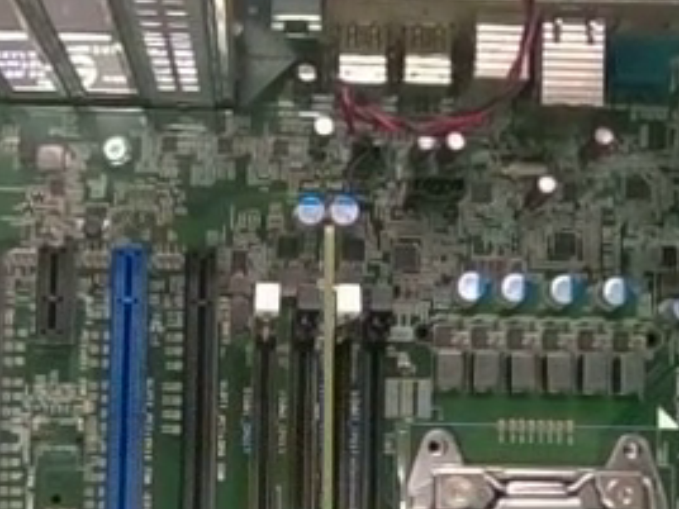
From this vantage point, how far off is the spot at [480, 307] (centimeters)?
~28.8 centimetres
Give me the depth of the spot at [388, 495]. [centimeters]
~27.5 centimetres
Please tell me the depth of the spot at [295, 211] as seen from the camera. [centimeters]
~28.3 centimetres
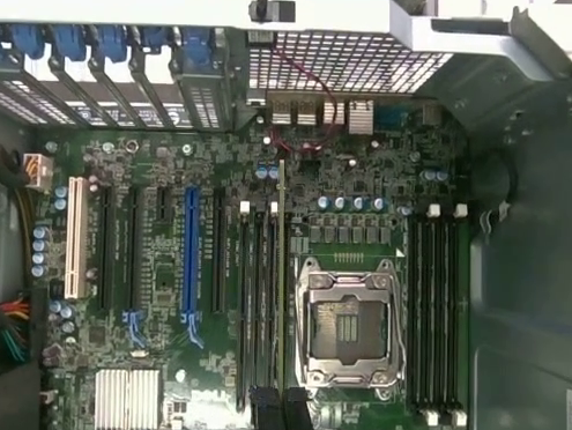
From this vantage point, how far off is the spot at [341, 134] (centimeters)?
~34.4 centimetres
Give me the depth of the spot at [304, 231]. [centimeters]
~33.7 centimetres
Please tell me the depth of the spot at [488, 266] as seen from the camera. [centimeters]
~32.7 centimetres
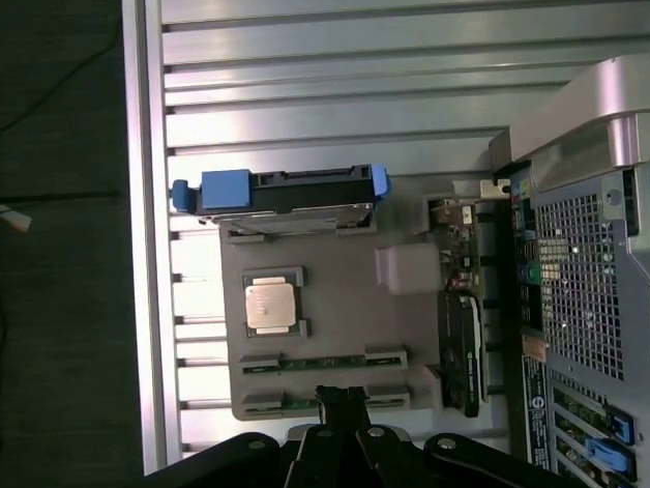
From this vantage point, how far off is the spot at [450, 351] (centimeters)?
~32.0 centimetres
Give me the depth of the spot at [274, 404]. [centimeters]
~34.7 centimetres
Please tell me the depth of the spot at [439, 328] as seen from the camera. [centimeters]
~34.1 centimetres
